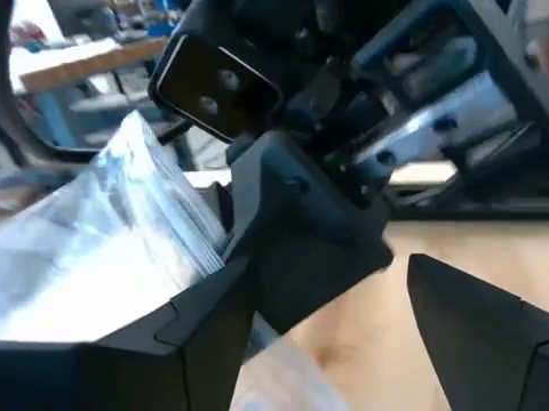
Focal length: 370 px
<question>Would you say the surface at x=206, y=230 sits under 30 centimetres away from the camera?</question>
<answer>Yes</answer>
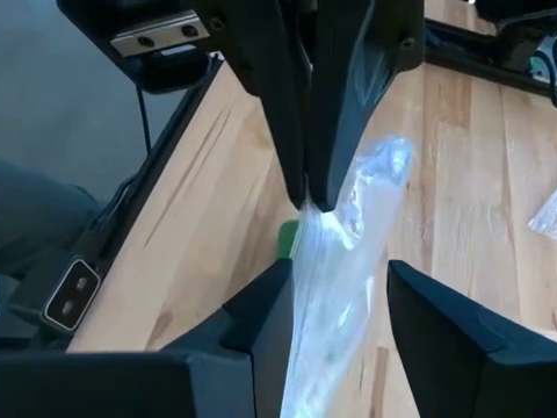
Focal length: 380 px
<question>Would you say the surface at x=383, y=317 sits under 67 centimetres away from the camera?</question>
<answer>Yes</answer>
